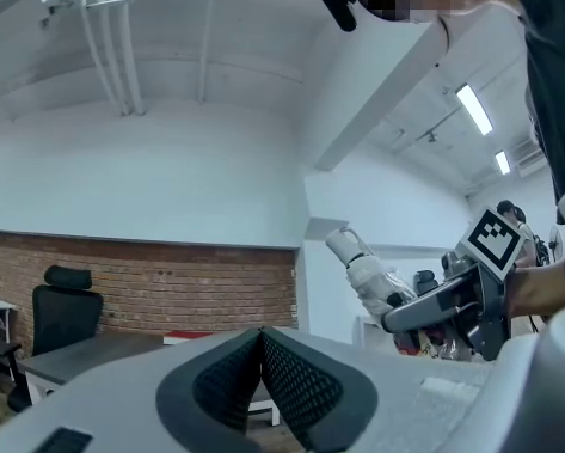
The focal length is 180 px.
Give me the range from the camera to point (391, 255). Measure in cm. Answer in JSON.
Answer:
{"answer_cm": 215.3}
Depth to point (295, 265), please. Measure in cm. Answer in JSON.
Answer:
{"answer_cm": 163.5}
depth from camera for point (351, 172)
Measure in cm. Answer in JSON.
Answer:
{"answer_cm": 215.8}
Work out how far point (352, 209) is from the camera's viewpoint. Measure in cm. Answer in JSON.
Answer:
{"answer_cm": 193.4}
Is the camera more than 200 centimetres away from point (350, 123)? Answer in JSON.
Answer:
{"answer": false}
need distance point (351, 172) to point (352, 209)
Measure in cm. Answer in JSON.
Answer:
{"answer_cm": 53.6}
